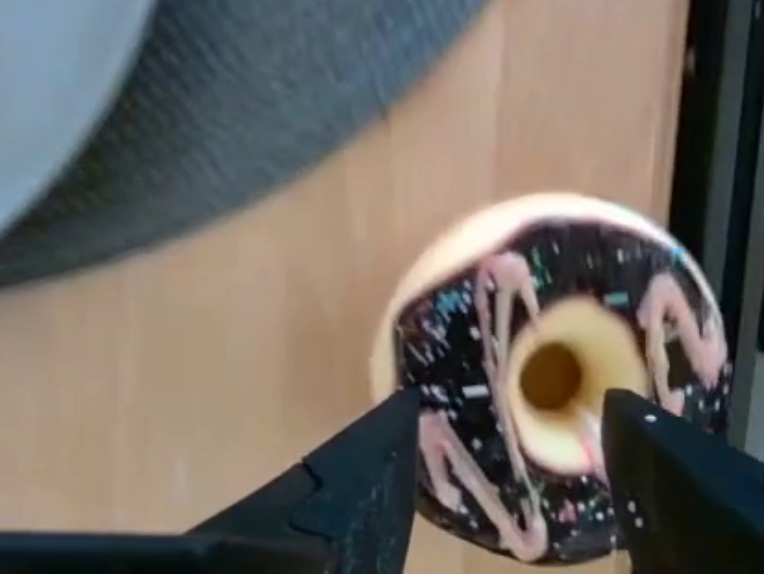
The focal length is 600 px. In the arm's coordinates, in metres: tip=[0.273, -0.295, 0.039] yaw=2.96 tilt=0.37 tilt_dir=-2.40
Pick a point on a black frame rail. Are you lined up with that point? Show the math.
Black frame rail: at (729, 193)
Spot straight below the gripper: (485, 411)
Offset right in the picture ≈ 0.072 m
Offset up in the picture ≈ 0.047 m
Picture right, in the arm's axes = (cos(yaw), sin(yaw)) = (cos(2.96), sin(2.96)) = (-0.984, 0.181)
Picture up, in the arm's axes = (-sin(yaw), cos(yaw)) = (-0.181, -0.984)
Move = offset right * picture right + offset up * picture up = 0.072 * (-0.984, 0.181) + 0.047 * (-0.181, -0.984) = (-0.079, -0.033) m
Goal = tip + move = (0.273, -0.295) + (-0.079, -0.033) = (0.194, -0.328) m
Distance to move = sqrt((-0.079)^2 + (-0.033)^2) = 0.086 m
Lined up (within 0.02 m)? 0.086 >= 0.02, so no
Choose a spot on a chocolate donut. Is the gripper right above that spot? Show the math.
Chocolate donut: at (554, 374)
Spot straight below the gripper: (485, 411)
Offset right in the picture ≈ 0.019 m
Offset up in the picture ≈ 0.004 m
Picture right, in the arm's axes = (cos(yaw), sin(yaw)) = (cos(2.96), sin(2.96)) = (-0.984, 0.181)
Picture up, in the arm's axes = (-sin(yaw), cos(yaw)) = (-0.181, -0.984)
Move = offset right * picture right + offset up * picture up = 0.019 * (-0.984, 0.181) + 0.004 * (-0.181, -0.984) = (-0.019, 0.000) m
Goal = tip + move = (0.273, -0.295) + (-0.019, 0.000) = (0.254, -0.295) m
Distance to move = sqrt((-0.019)^2 + 0.000^2) = 0.019 m
Lined up (within 0.02 m)? 0.019 < 0.02, so yes
